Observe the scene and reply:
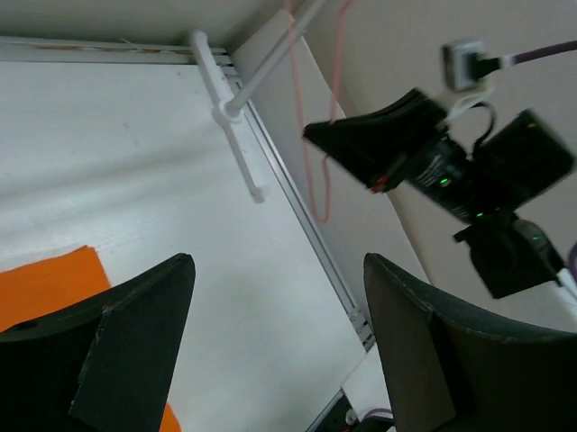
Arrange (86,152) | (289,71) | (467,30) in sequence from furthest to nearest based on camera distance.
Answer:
(289,71)
(467,30)
(86,152)

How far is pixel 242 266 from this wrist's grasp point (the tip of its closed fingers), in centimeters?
47.7

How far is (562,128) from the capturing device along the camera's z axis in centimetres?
57.8

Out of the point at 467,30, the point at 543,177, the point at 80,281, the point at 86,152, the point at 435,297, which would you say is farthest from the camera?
the point at 467,30

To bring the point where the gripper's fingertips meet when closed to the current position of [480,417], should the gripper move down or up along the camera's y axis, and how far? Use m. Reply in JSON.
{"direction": "down", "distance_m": 0.020}

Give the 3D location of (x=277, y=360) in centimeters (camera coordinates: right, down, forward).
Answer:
(-2.3, 23.6, 59.4)

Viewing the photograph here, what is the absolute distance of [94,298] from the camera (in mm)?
95

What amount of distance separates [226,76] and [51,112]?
0.389m

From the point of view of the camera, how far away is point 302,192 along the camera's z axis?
80.6 centimetres

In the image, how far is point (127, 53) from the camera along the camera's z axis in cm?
62.1

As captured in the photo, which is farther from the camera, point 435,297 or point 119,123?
point 119,123

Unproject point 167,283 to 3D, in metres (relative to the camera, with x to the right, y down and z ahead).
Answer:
(-0.041, 0.021, 0.118)

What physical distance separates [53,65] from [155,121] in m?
0.160

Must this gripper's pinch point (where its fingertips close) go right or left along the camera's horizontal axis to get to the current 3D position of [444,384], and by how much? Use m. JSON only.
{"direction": "right", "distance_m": 0.037}

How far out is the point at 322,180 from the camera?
0.787 m

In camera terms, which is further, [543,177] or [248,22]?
[248,22]

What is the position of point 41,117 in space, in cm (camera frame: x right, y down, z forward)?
(-34.6, -14.4, 48.5)

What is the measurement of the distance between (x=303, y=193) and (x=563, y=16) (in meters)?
0.536

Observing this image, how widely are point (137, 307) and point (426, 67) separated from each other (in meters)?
0.728

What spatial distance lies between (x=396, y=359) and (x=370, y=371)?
683mm

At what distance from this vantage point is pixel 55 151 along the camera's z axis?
0.481 m

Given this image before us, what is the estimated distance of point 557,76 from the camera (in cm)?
56.9

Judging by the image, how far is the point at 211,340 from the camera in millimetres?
532

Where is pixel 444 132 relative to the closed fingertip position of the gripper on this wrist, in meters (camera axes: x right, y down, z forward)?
(0.145, -0.096, 0.169)

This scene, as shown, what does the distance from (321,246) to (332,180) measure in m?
0.147

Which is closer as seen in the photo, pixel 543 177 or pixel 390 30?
pixel 543 177

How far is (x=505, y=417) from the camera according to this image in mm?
57
